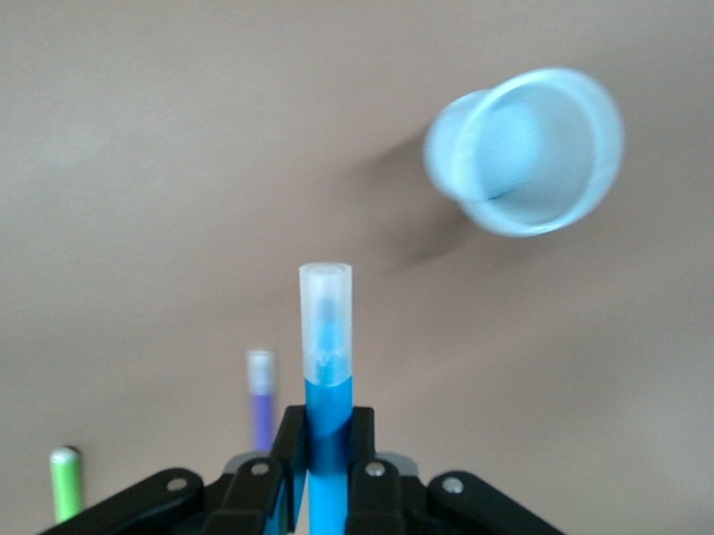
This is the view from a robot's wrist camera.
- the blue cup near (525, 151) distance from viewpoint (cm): 34.8
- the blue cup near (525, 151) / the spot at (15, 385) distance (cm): 44.5
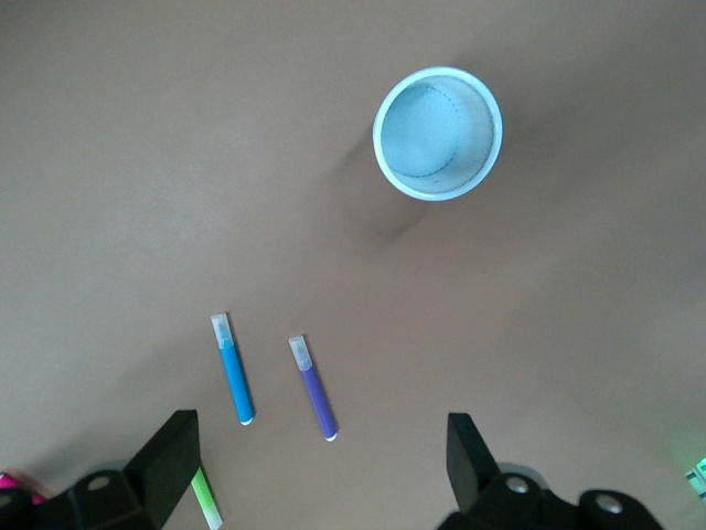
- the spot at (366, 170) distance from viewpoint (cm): 40.0
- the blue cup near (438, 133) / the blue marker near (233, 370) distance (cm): 31.6
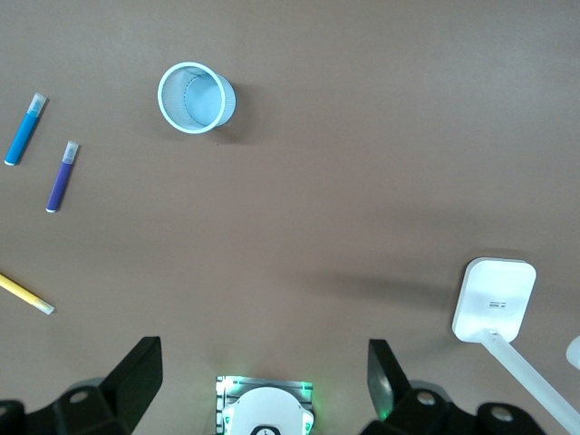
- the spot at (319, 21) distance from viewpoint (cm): 51.7
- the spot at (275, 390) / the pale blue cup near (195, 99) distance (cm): 56.1
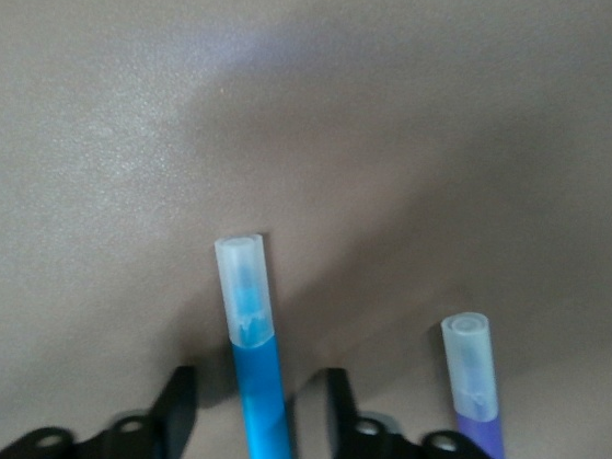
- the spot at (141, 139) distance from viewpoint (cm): 13.5
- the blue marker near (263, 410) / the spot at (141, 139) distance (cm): 10.0
